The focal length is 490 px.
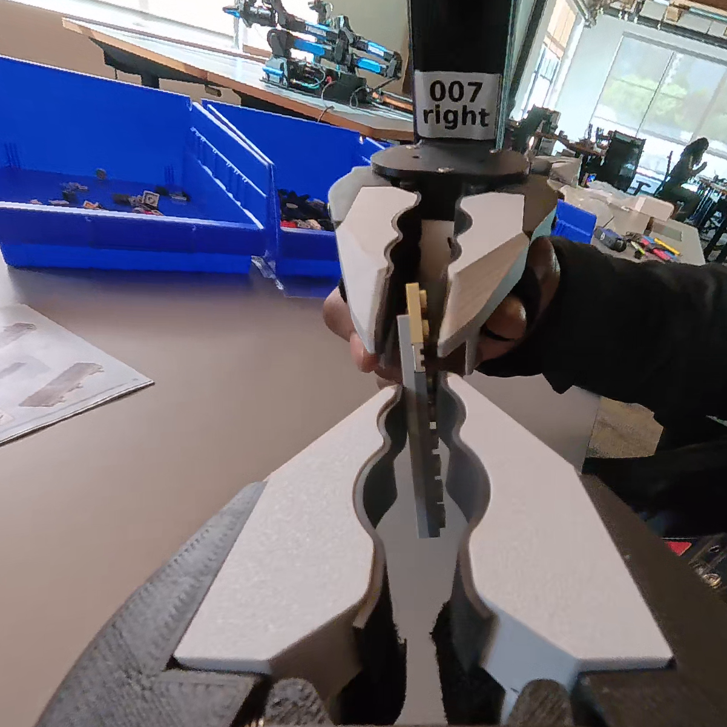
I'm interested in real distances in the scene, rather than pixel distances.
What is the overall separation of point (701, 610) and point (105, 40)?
9.288 ft

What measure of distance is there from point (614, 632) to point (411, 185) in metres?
0.200

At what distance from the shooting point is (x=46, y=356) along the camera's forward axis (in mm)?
337

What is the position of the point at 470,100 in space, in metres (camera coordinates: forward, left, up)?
(0.240, -0.052, 0.117)

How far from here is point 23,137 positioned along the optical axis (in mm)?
616

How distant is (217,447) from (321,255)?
27.2 centimetres

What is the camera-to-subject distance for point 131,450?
10.96 inches

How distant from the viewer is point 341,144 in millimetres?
751

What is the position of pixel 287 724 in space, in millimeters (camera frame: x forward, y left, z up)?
(52, 9, -42)

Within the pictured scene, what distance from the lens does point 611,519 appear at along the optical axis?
77 millimetres

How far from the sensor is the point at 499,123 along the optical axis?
247 mm

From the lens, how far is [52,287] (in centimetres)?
41.6

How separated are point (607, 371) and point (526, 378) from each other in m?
0.128

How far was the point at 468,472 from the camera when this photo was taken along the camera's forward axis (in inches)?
3.77

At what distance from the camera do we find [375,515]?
0.105 meters

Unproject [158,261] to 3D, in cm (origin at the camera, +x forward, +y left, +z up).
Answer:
(47.0, 17.4, 8.3)
